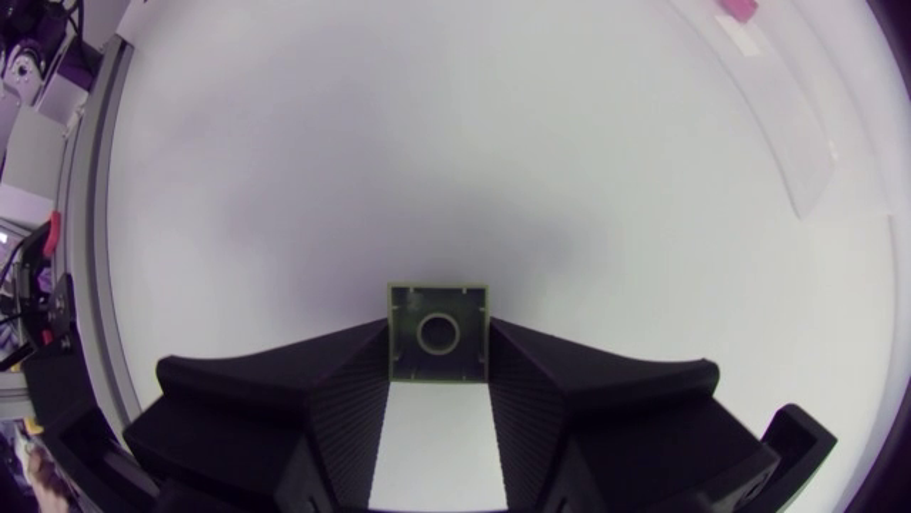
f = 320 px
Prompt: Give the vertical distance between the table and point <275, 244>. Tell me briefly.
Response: Relative to the table, the height of point <275, 244> is 0.0 centimeters.

